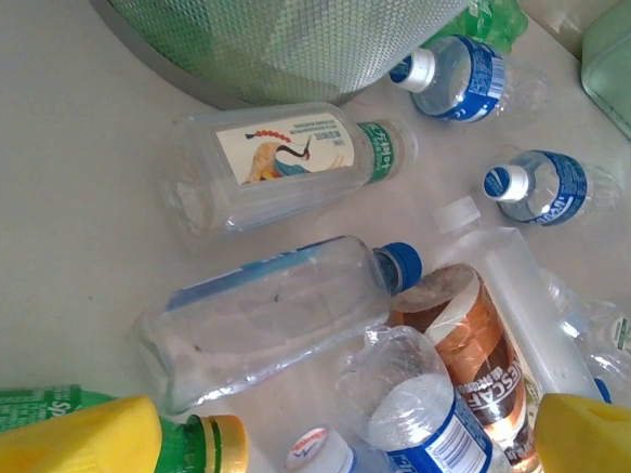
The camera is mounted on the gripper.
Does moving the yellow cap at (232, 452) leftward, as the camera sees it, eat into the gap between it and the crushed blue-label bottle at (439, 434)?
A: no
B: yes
A

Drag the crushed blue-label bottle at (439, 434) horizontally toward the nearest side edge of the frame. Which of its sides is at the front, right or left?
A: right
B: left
A

